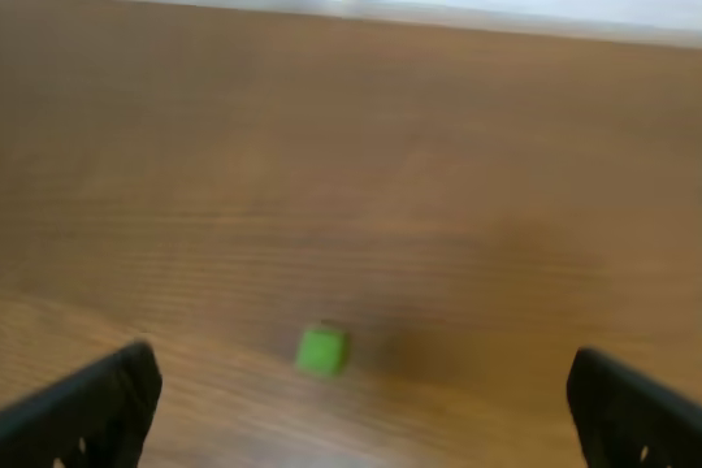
the green cube horizontal side vs hand: Left.
fingers to the green cube forward along the gripper's pointing direction: 13.9 centimeters.
